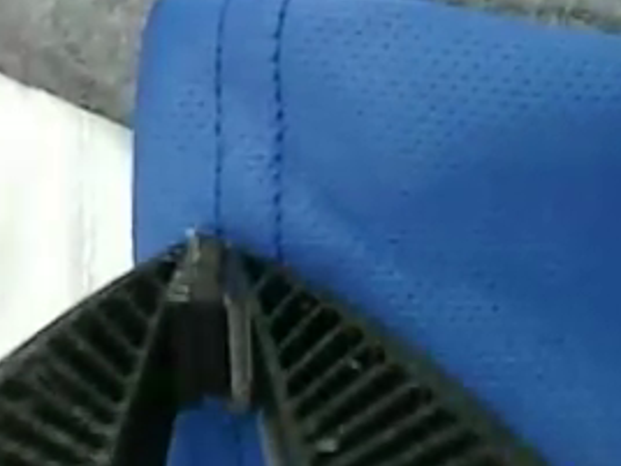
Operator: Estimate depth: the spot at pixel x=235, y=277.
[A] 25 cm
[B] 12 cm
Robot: [B]
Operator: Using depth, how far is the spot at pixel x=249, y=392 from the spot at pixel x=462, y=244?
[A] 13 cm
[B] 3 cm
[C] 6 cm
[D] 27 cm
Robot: [B]
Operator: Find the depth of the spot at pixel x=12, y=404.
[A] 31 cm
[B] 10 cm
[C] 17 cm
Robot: [B]
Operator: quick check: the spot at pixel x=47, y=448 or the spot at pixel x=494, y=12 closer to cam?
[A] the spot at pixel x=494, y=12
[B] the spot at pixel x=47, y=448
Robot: [B]
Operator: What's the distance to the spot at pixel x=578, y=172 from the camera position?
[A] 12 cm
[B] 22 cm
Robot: [A]
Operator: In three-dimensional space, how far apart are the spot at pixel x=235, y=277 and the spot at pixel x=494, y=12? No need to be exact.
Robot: 4 cm
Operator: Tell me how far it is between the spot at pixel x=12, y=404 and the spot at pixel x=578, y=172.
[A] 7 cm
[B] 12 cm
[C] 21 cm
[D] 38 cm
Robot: [A]
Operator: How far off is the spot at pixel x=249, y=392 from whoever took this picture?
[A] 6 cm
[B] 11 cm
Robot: [B]
